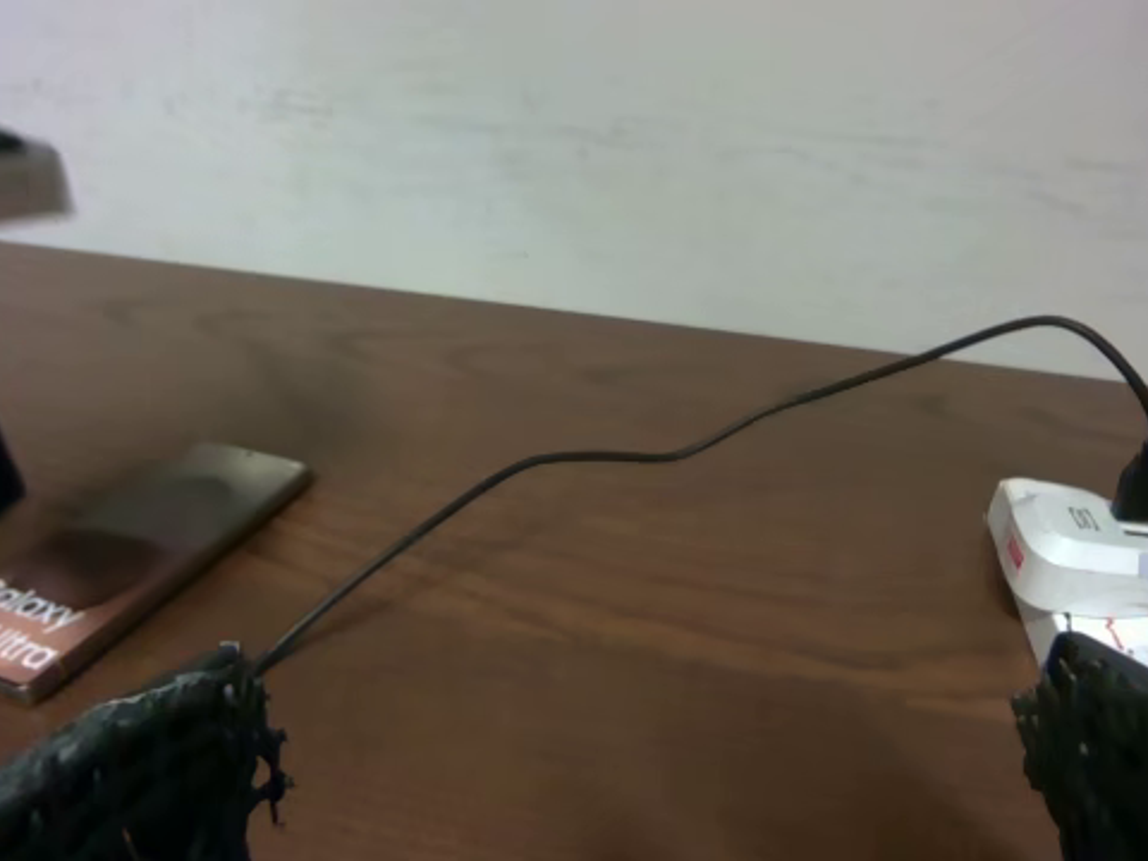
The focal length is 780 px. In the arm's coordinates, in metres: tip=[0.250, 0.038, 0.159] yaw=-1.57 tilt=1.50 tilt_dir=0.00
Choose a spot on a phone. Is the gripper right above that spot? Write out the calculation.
Phone: pixel (13, 634)
Where the gripper would land: below the picture
Gap right in the picture: about -0.245 m
Gap up in the picture: about 0.163 m
Picture right, in the arm's axes = (cos(yaw), sin(yaw)) = (cos(-1.57), sin(-1.57)) = (0.001, -1.000)
Picture up, in the arm's axes = (-sin(yaw), cos(yaw)) = (1.000, 0.001)
Move = gap right * picture right + gap up * picture up = -0.245 * (0.001, -1.000) + 0.163 * (1.000, 0.001) = (0.163, 0.245) m
Goal = tip + move = (0.250, 0.038) + (0.163, 0.245) = (0.413, 0.283) m
Distance to move = sqrt(0.163^2 + 0.245^2) = 0.294 m
Lined up (within 0.02 m)? 0.294 >= 0.02, so no
